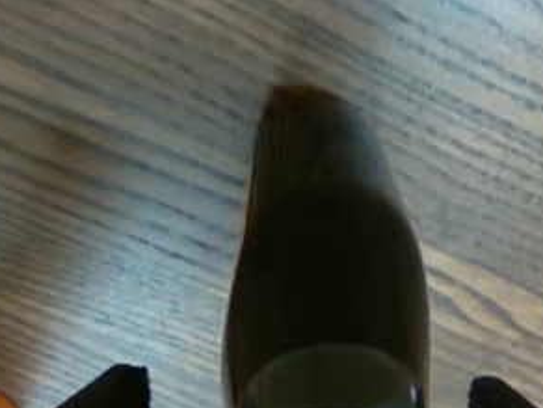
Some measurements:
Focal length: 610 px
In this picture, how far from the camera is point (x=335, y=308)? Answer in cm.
8.7 cm
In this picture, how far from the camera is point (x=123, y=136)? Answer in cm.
15.4 cm
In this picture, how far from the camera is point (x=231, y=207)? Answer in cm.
16.2 cm
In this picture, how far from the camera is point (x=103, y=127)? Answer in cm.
15.3 cm
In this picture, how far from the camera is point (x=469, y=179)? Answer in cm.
15.6 cm
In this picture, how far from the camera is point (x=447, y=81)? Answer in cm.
14.4 cm
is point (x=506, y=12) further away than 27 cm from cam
No
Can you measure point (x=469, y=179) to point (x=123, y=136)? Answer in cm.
9.0 cm
